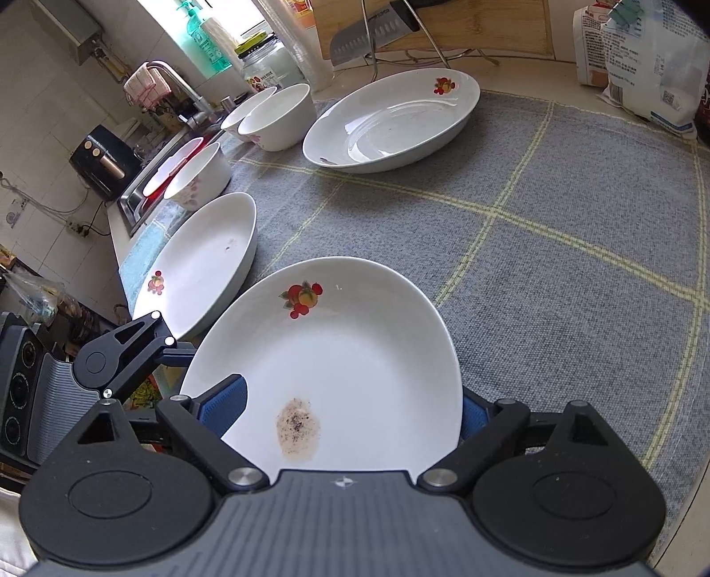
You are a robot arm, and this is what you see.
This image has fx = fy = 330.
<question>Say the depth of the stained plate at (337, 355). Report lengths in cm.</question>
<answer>18 cm</answer>
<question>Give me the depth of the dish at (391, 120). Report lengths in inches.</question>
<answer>12 in</answer>
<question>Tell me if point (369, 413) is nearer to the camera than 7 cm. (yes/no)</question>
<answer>no</answer>
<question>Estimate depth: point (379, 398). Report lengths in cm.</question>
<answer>15 cm</answer>
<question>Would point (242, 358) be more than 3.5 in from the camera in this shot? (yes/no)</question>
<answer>yes</answer>
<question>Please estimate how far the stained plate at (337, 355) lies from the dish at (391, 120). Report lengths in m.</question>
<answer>0.26 m</answer>
